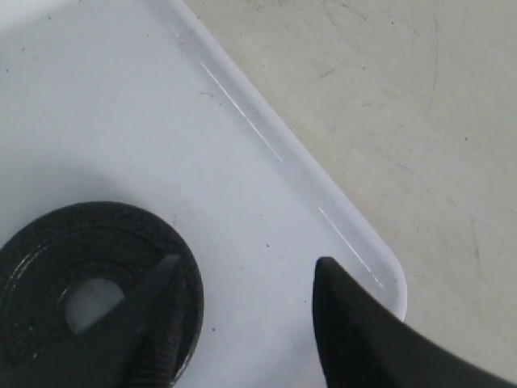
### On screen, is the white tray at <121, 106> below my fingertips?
No.

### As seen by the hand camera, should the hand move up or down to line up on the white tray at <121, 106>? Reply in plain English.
Nudge it up.

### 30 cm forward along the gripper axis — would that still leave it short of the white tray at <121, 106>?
no

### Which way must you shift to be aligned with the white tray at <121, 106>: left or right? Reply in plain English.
For the white tray at <121, 106>, it's left.

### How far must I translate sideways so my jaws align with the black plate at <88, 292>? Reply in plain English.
I'd say 7.5 cm left.

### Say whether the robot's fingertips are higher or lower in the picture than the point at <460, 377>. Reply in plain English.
The robot's fingertips are higher in the picture.

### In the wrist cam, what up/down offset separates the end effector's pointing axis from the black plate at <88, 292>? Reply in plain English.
A correction of 4.0 cm down.

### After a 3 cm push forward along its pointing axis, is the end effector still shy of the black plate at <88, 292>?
yes

